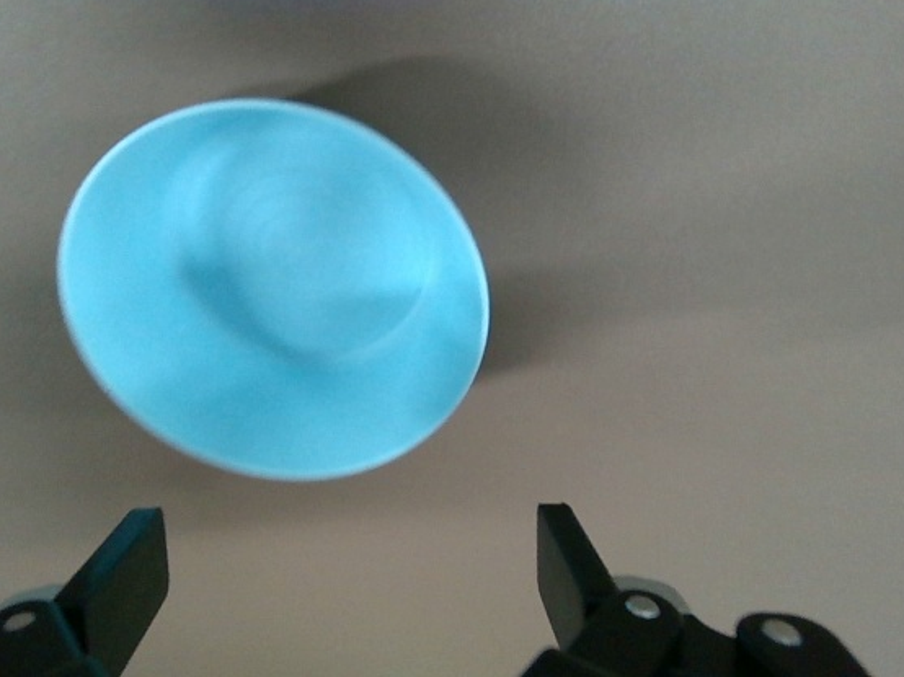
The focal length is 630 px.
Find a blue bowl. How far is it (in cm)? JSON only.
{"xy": [271, 281], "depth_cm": 22.2}
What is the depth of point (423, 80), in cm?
18.9
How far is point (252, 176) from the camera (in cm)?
20.6
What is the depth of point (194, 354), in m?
0.219
